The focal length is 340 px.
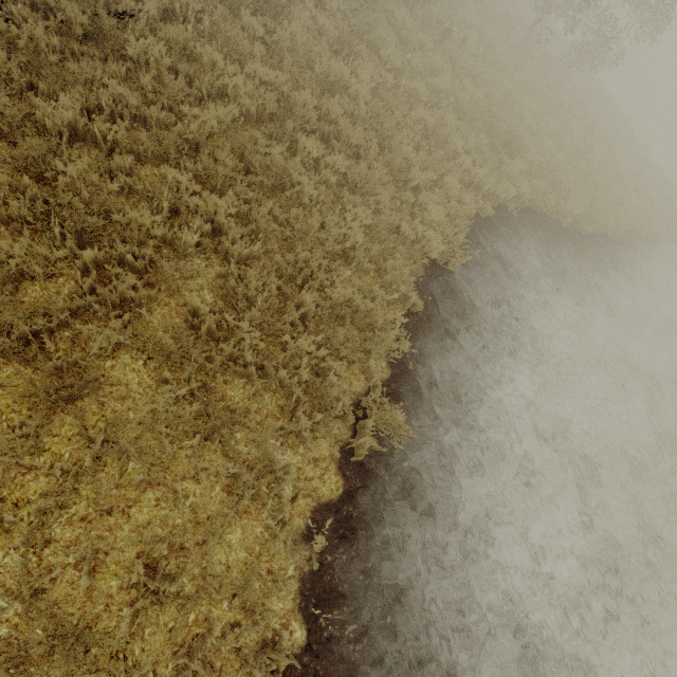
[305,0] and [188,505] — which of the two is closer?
[188,505]

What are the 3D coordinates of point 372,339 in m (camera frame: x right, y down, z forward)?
(0.50, 0.01, 4.92)

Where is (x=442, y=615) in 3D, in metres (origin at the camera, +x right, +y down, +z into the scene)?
(1.27, 3.38, 4.14)

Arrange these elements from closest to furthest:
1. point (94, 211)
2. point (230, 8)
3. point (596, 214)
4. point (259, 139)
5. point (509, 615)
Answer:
1. point (94, 211)
2. point (509, 615)
3. point (259, 139)
4. point (230, 8)
5. point (596, 214)

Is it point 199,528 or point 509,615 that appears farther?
point 509,615

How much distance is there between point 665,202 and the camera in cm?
1905

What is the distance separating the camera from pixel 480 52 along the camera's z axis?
1327cm

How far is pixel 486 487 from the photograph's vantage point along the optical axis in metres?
5.32

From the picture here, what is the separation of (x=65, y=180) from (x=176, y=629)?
14.1 ft

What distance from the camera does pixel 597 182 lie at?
1417 cm

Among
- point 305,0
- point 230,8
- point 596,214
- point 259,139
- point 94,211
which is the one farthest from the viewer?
point 596,214

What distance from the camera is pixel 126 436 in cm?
331

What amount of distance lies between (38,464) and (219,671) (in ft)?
7.60

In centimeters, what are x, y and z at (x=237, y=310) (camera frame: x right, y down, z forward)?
(-122, -34, 409)

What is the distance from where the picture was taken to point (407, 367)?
5.44 metres

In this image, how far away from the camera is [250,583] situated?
308cm

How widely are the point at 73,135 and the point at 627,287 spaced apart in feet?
51.2

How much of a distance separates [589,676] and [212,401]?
6.59 meters

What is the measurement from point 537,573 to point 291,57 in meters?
10.4

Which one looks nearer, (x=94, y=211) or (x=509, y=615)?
(x=94, y=211)

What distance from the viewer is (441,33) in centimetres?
1195

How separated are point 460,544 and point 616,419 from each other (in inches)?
239

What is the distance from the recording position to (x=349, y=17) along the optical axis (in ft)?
30.0
